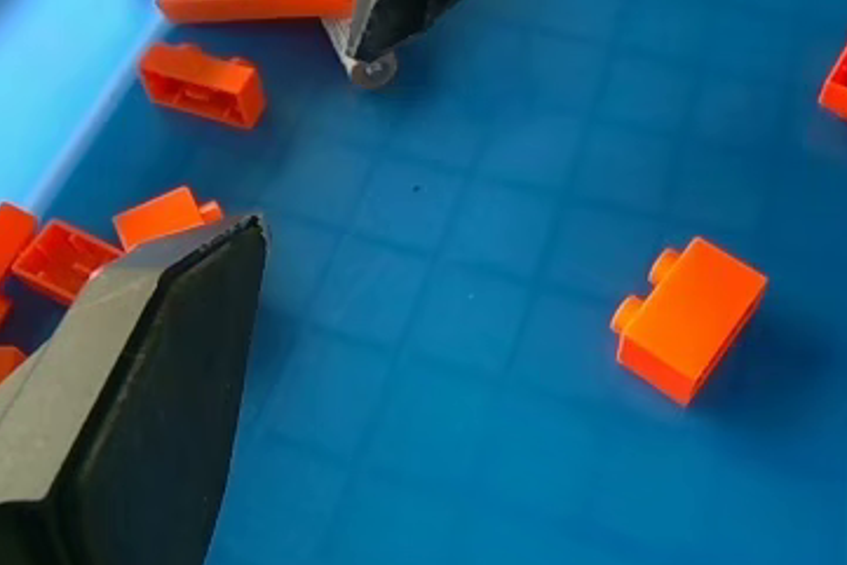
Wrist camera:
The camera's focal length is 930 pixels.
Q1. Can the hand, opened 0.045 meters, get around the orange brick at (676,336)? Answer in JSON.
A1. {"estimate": true}

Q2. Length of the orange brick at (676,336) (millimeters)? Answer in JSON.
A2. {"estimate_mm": 31}

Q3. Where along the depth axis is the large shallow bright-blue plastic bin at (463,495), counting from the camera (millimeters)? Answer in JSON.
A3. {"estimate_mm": 193}

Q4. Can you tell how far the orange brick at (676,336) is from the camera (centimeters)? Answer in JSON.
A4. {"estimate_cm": 19.0}

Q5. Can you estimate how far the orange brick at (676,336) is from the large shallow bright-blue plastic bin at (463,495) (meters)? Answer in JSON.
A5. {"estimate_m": 0.055}

